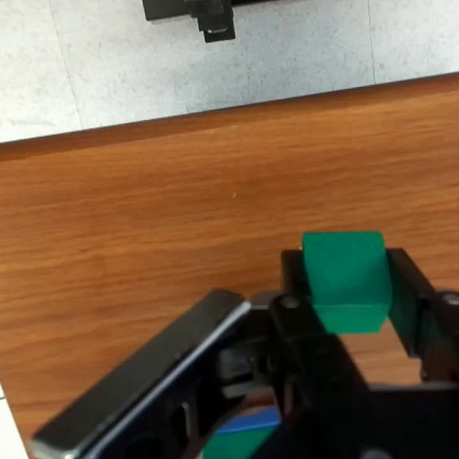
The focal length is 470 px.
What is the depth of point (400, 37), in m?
0.911
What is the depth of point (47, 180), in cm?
23.7
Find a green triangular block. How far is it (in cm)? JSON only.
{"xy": [347, 275], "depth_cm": 15.5}
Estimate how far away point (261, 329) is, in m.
0.123
